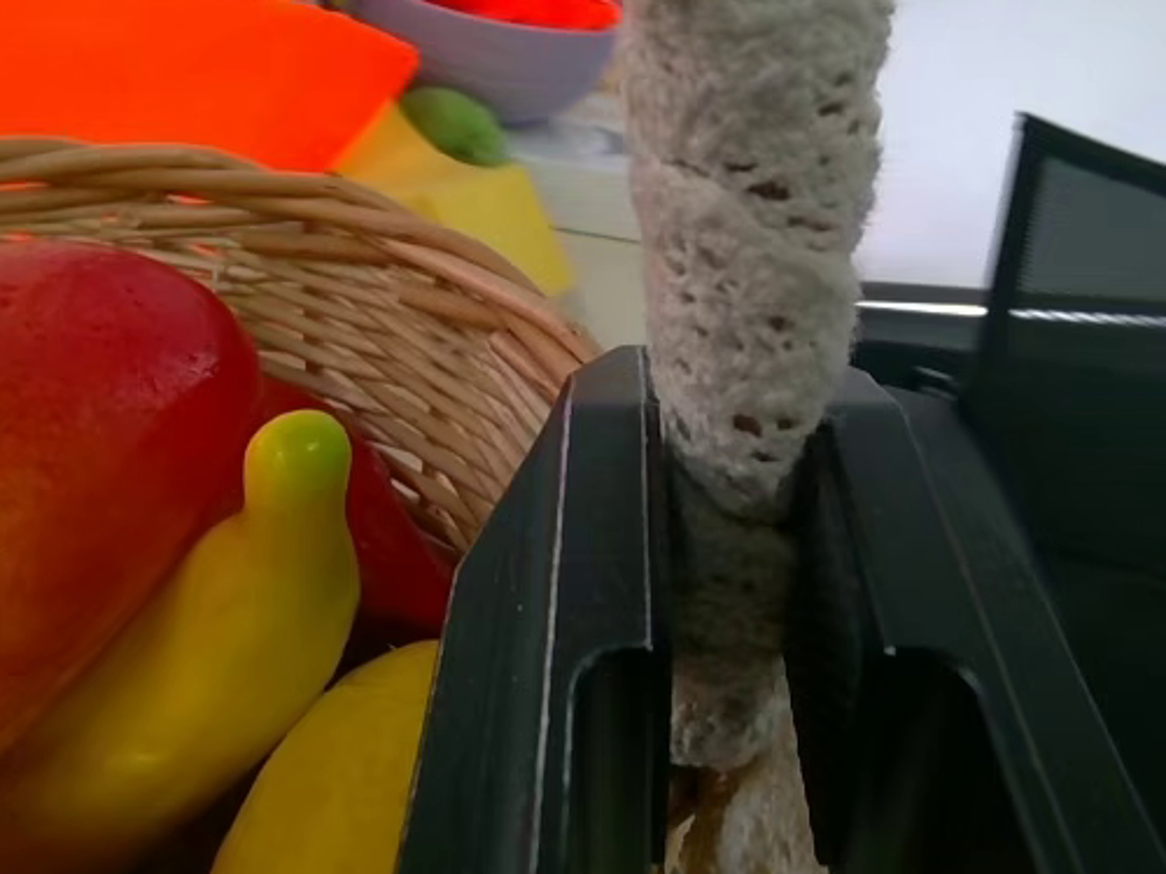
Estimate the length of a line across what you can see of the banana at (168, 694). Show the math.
Physical size: about 2.6 cm
Edge pixels: (112, 644), (249, 767)
Apparent size = sqrt((249 - 112)^2 + (767 - 644)^2) = 184 px
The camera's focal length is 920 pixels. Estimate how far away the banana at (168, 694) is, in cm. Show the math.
Distance = focal length * physical size / apparent size = 920 * 2.6 / 184 = 13.0 cm
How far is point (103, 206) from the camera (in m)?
0.175
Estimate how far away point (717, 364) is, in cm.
6.5
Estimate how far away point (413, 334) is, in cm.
19.6
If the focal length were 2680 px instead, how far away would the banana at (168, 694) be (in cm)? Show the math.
Distance = focal length * physical size / apparent size = 2680 * 2.6 / 184 = 37.9 cm
